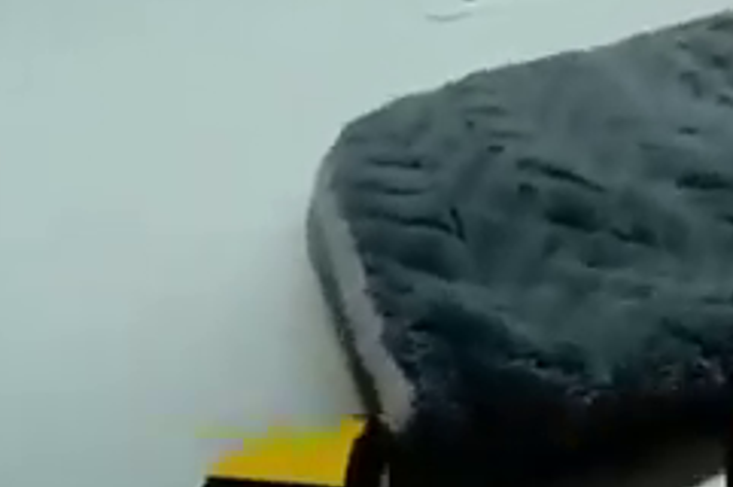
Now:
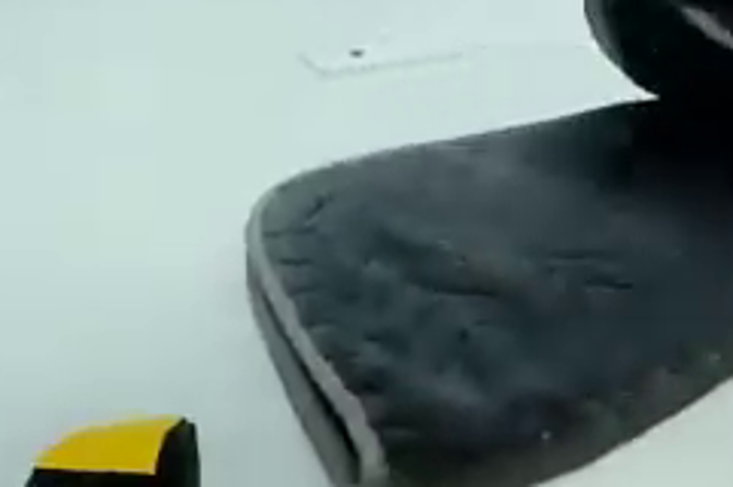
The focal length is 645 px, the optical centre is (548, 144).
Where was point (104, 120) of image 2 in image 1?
[193, 75]
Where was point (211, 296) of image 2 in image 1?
[292, 256]
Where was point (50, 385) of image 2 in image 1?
[113, 355]
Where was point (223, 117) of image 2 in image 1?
[318, 64]
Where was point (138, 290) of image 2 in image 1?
[215, 251]
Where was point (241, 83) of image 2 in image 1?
[339, 29]
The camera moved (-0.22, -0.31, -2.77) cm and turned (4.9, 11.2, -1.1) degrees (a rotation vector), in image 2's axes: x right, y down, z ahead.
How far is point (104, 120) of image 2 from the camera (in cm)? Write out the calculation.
Match in image 1: (193, 75)
Lens distortion: too large to triangulate
Depth ≈ 30.2 cm
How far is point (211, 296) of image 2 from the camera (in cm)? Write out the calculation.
Match in image 1: (292, 256)
Lens distortion: too large to triangulate
Depth ≈ 20.3 cm
